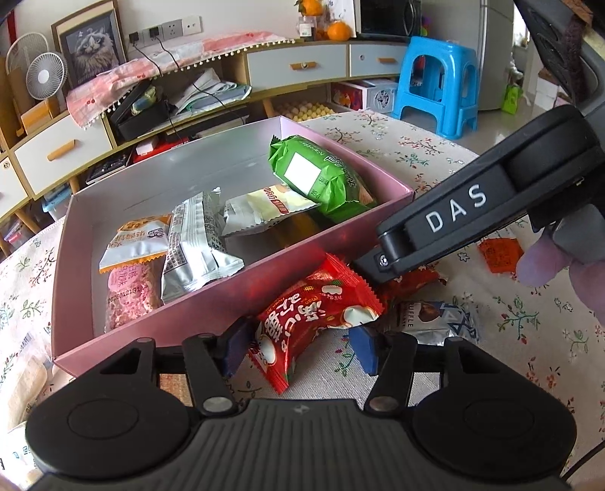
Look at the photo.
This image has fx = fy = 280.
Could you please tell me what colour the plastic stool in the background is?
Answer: The plastic stool is bright blue.
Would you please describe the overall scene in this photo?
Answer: A black gripper is working over a table covered with a patterned cloth, where an open box holds several wrapped snacks. More packets lie on the table around it. In the background there are drawers, a framed picture, white fans and a plastic stool.
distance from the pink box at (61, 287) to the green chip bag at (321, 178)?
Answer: About 19.7 cm
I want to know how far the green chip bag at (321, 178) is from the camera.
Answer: About 18.9 cm
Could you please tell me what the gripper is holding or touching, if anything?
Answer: The gripper is holding a shiny red snack packet with white lettering between its fingers.
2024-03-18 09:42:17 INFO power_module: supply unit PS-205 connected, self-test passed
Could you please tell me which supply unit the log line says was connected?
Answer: The log line says that supply unit PS-205 was connected.
